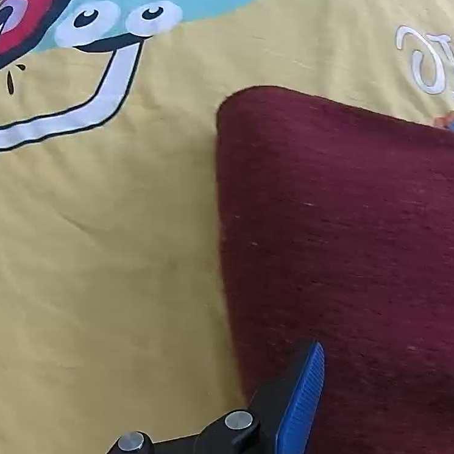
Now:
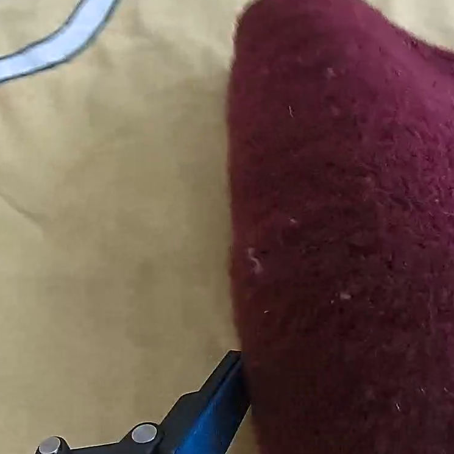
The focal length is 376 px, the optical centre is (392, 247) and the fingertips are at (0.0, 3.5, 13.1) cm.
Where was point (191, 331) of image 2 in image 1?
[203, 303]
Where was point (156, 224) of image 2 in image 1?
[176, 238]
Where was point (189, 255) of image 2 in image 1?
[200, 256]
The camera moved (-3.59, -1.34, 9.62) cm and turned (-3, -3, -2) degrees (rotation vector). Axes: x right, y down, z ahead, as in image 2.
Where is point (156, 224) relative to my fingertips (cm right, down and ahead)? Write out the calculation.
Same point in image 1: (176, 238)
Lens distortion: too large to triangulate
Estimated depth: about 12.9 cm
Right of the camera: about -9.5 cm
Down from the camera: about -0.9 cm
Offset = (right, down, depth) - fingertips = (-9.5, -0.9, 12.9) - (0.0, 3.5, 13.1) = (-9.5, -4.4, -0.2) cm
Would closing now pinch that exact spot? no
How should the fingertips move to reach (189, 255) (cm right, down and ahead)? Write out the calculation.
Same point in image 1: (200, 256)
Lens distortion: too large to triangulate
Estimated depth: about 13.0 cm
Right of the camera: about -7.8 cm
Down from the camera: about 0.3 cm
Offset = (right, down, depth) - fingertips = (-7.8, 0.3, 13.0) - (0.0, 3.5, 13.1) = (-7.8, -3.2, -0.1) cm
Would closing now pinch that exact spot? no
